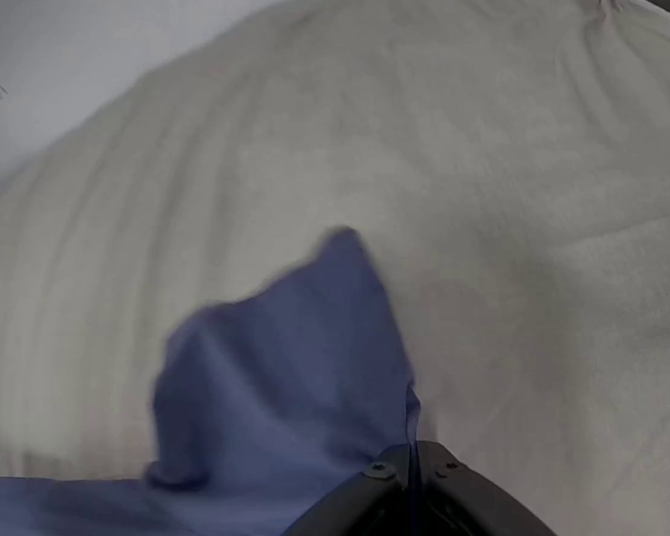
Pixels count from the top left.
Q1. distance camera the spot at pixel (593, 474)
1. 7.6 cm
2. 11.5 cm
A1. 2. 11.5 cm

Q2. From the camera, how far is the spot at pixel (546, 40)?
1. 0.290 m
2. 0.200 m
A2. 1. 0.290 m

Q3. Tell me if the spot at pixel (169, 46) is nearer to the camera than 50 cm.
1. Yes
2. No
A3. 2. No

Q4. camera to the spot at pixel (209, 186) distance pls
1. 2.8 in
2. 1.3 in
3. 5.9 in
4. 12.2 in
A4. 4. 12.2 in

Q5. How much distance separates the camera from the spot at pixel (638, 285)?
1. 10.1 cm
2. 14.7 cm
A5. 2. 14.7 cm

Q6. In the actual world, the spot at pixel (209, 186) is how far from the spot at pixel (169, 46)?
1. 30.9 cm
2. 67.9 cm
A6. 2. 67.9 cm

